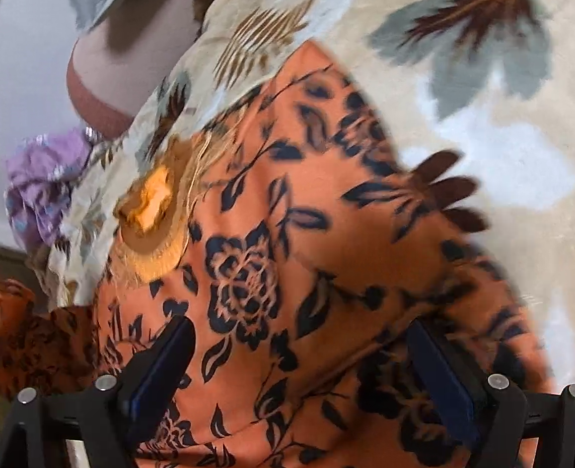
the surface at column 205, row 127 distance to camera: 24.7 cm
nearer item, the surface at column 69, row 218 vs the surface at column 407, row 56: the surface at column 407, row 56
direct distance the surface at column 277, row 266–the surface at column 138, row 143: 38.9 cm
